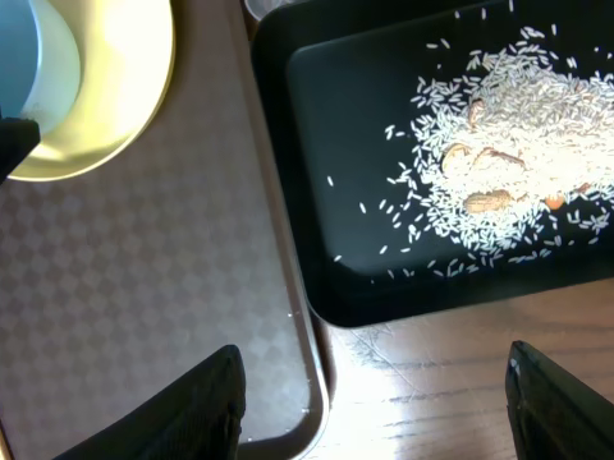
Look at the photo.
gripper-closest of the black tray at (340, 56) and the yellow plate at (122, 30) = the black tray
